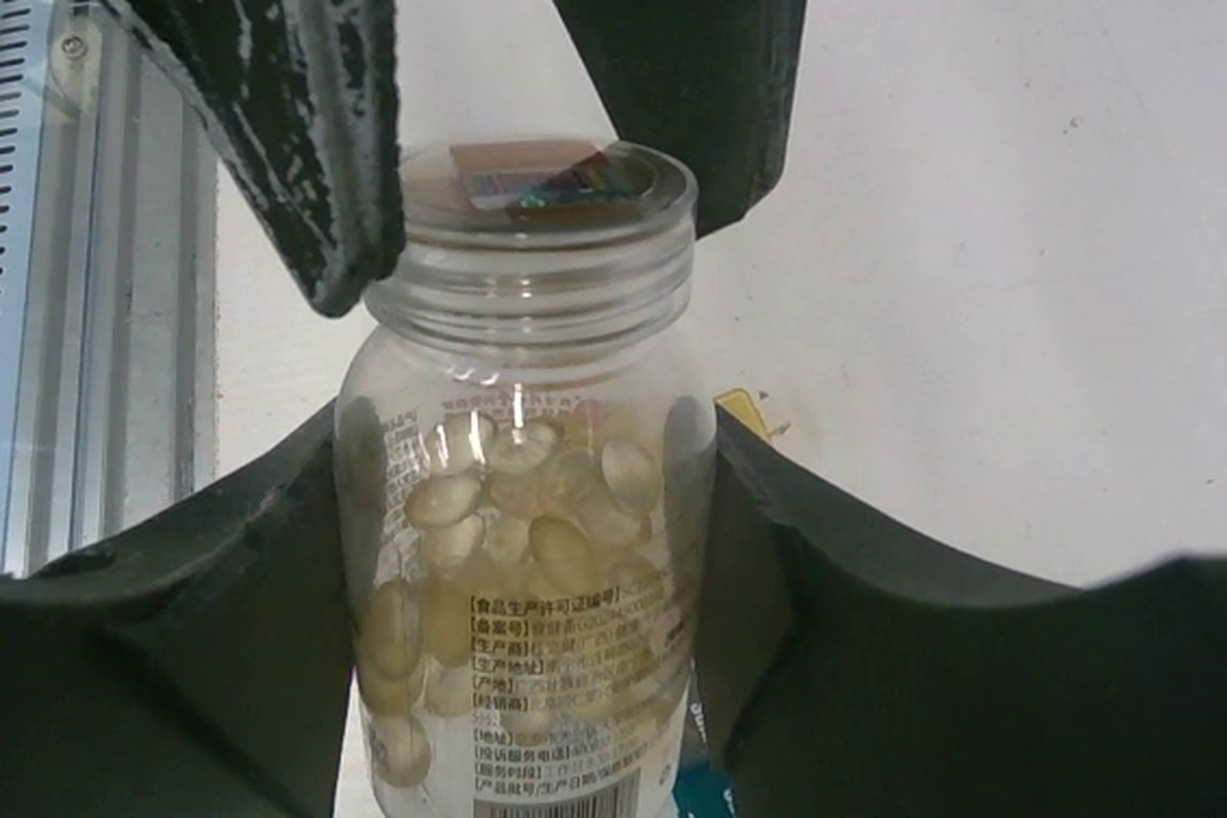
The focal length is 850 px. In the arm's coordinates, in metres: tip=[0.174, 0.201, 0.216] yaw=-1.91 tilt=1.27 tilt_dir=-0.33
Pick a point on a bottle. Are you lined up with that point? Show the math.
Bottle: pixel (524, 437)
Where the gripper would land if lowered vertically: (527, 407)
Gap right in the picture ≈ 0.002 m
Gap up in the picture ≈ -0.017 m
Picture right, in the arm's axes = (cos(yaw), sin(yaw)) = (cos(-1.91), sin(-1.91)) = (-0.333, -0.943)
Picture up, in the arm's axes = (-sin(yaw), cos(yaw)) = (0.943, -0.333)
Move = gap right × picture right + gap up × picture up = 0.002 × (-0.333, -0.943) + (-0.017) × (0.943, -0.333) = (-0.017, 0.004) m
Goal = tip + move = (0.174, 0.201) + (-0.017, 0.004) = (0.157, 0.205) m
Length of the move = √((-0.017)² + 0.004²) = 0.017 m
Lined up (within 0.02 m)? 0.017 < 0.02, so yes
